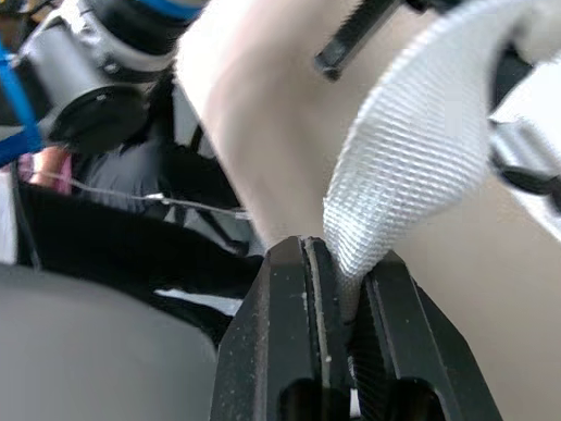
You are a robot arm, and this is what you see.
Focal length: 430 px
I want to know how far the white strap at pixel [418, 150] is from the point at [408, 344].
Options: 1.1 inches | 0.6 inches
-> 1.1 inches
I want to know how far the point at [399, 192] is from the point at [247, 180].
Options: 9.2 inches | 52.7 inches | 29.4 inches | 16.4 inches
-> 9.2 inches
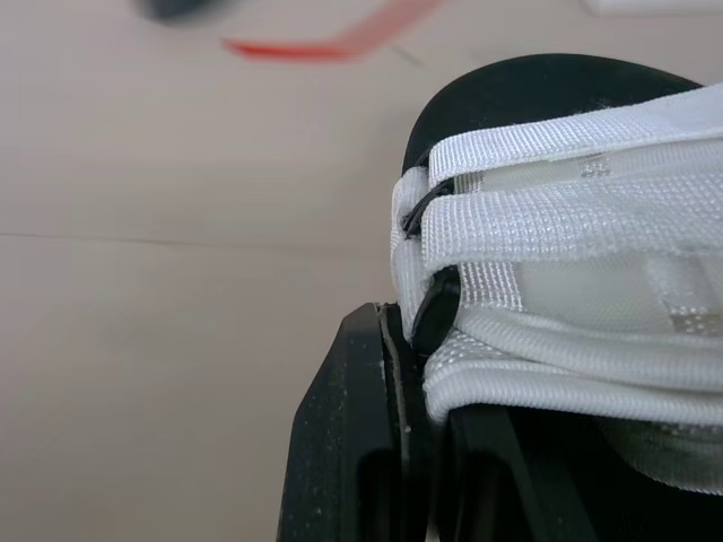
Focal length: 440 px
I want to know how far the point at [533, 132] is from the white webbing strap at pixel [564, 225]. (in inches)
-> 1.0 inches
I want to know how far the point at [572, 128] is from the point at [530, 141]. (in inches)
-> 0.4 inches
